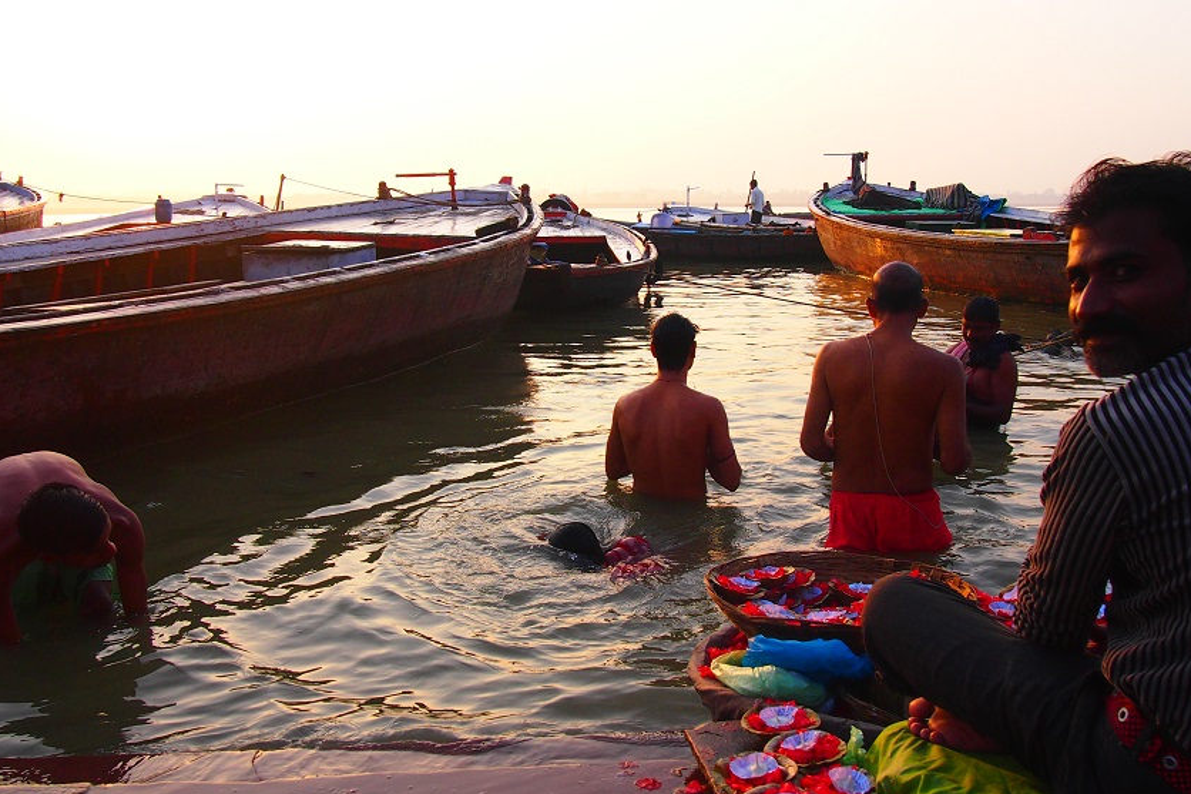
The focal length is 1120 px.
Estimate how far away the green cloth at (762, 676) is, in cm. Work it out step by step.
Edge pixels: (713, 661), (824, 706)
Real size: about 34.4 cm
Apparent size = sqrt((824 - 713)^2 + (706 - 661)^2) = 120 px
Distance from the camera = focal length * real size / apparent size = 1120 * 34.4 / 120 = 321.1 cm
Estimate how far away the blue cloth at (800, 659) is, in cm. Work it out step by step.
Edge pixels: (742, 659), (874, 667)
Real size: about 38.4 cm
Apparent size = sqrt((874 - 742)^2 + (667 - 659)^2) = 132 px
Distance from the camera = focal length * real size / apparent size = 1120 * 38.4 / 132 = 325.8 cm
